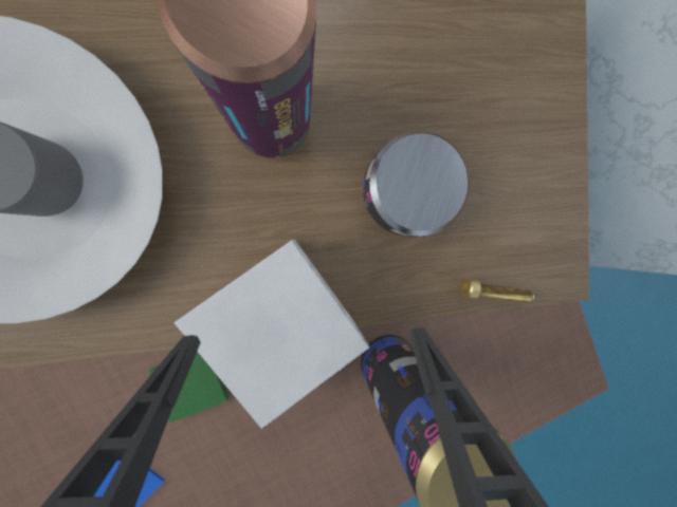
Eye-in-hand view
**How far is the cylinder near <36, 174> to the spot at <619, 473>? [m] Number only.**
1.803

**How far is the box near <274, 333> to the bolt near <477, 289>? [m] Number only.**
0.183

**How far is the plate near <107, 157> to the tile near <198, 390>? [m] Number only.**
0.204

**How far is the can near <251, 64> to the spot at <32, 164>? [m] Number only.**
0.173

